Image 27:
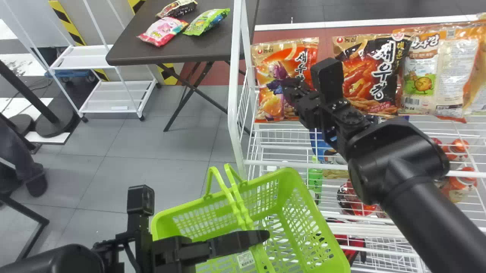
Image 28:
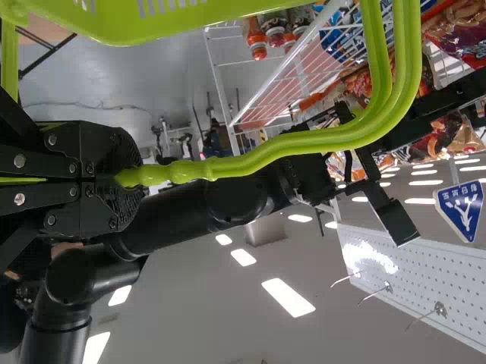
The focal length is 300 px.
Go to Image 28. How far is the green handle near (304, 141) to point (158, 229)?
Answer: roughly 26.1 cm
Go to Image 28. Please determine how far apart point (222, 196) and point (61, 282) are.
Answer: roughly 21.5 cm
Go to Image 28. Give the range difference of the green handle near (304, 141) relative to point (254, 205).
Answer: roughly -19.3 cm
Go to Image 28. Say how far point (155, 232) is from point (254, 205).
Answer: roughly 12.4 cm
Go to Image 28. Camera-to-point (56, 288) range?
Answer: roughly 34.5 cm
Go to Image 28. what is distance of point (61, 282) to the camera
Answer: roughly 34.6 cm
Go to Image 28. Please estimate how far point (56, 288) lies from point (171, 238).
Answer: roughly 14.3 cm
